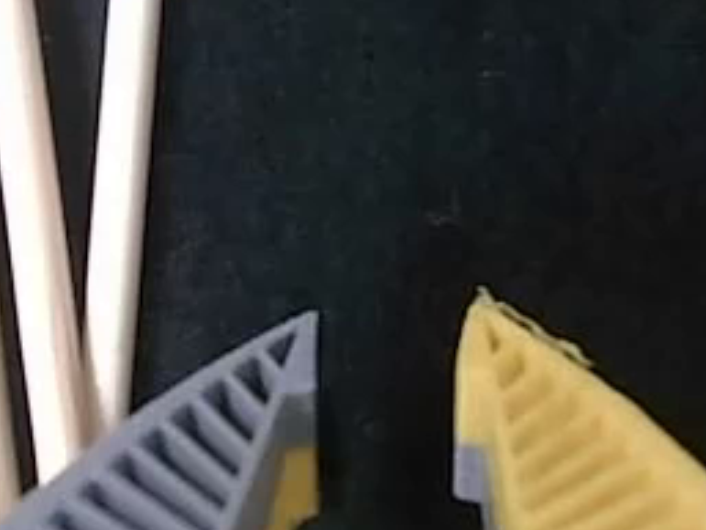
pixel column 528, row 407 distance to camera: 11.3 cm
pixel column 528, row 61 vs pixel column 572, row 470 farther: Pixel column 528, row 61
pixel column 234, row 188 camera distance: 14.0 cm
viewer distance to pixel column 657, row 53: 13.3 cm
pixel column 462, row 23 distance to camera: 13.6 cm
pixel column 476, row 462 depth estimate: 11.4 cm
